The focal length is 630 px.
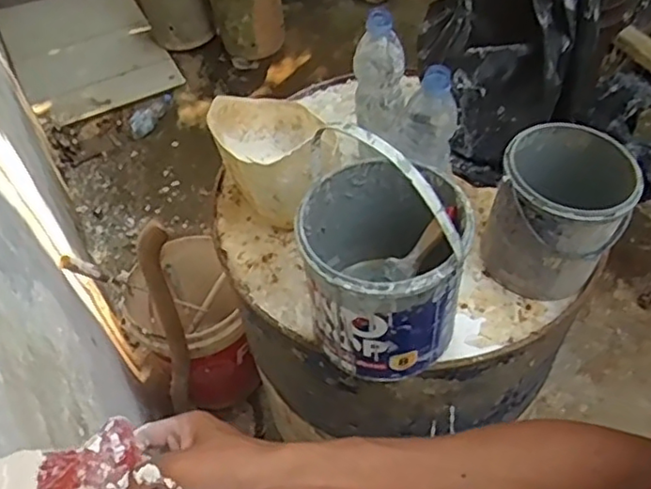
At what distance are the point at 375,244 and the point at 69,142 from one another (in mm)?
2141

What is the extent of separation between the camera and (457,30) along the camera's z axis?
838 mm

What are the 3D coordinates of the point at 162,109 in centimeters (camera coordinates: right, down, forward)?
(-68.9, -57.2, 269.2)

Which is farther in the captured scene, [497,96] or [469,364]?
[497,96]

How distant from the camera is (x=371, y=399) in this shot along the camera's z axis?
0.885m

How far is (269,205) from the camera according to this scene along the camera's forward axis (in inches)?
34.63

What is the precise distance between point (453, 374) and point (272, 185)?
0.340 meters

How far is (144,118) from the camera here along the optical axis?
8.632 ft

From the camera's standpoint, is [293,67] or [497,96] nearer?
[497,96]

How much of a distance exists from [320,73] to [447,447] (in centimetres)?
250.8

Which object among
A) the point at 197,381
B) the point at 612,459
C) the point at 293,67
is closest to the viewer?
the point at 612,459

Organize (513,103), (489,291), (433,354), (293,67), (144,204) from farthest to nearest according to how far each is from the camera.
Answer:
(293,67), (144,204), (513,103), (489,291), (433,354)

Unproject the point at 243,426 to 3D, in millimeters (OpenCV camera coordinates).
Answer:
(-228, 507, 1769)

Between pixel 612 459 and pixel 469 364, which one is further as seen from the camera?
pixel 469 364

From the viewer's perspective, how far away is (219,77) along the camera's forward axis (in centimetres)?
285.7

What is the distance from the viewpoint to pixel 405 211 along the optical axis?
0.787 m

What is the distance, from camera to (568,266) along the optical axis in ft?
2.538

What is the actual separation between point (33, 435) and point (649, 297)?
1792mm

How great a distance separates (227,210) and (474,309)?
40.4 centimetres

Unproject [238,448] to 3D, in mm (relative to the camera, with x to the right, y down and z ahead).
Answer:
(-58, 135, 422)

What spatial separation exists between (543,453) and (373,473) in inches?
4.47

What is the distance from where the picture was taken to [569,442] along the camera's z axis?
1.378 ft

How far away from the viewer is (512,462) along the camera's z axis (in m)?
0.418
